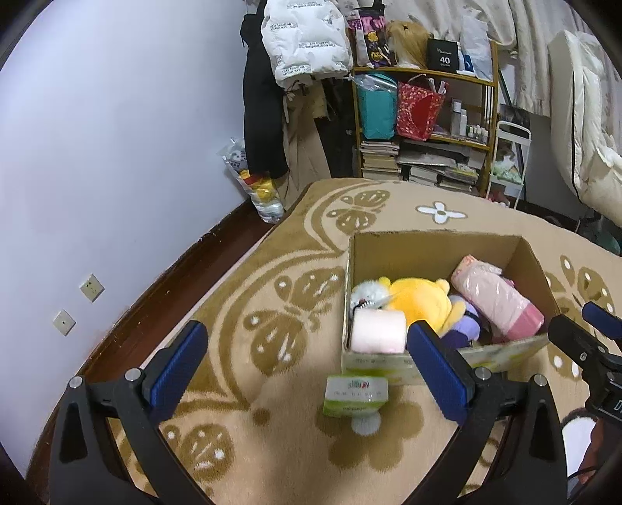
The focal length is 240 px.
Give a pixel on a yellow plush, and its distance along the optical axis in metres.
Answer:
[420,301], 0.235 metres

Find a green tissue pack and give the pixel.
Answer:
(356, 396)

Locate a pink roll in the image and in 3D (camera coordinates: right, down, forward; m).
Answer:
[379,330], at (0.064, 0.069, 0.200)

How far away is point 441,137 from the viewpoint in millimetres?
903

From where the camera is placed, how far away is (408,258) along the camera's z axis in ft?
0.91

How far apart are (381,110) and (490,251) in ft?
2.97

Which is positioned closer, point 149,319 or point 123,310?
point 123,310

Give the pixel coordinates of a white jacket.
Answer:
[303,35]

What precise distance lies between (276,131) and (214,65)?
0.51m

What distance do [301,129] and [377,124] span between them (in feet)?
1.17

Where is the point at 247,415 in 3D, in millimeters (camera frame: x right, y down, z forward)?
(-70, 189, 226)

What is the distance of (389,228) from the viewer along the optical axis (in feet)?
1.42

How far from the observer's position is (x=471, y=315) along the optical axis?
226 millimetres

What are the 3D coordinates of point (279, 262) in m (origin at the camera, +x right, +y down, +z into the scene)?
(-0.049, 0.016, 0.423)

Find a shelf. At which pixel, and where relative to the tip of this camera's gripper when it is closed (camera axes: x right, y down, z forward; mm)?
(477, 144), offset (799, -547, 702)

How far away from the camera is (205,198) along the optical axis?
1095mm

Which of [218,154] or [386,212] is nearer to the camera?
[386,212]

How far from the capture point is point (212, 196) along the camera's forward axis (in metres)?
1.12

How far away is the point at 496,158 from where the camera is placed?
2.713 feet

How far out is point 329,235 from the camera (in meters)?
0.46

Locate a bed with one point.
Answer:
[591,128]

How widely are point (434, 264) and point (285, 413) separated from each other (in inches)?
10.07

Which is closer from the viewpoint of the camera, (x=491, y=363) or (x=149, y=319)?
(x=491, y=363)
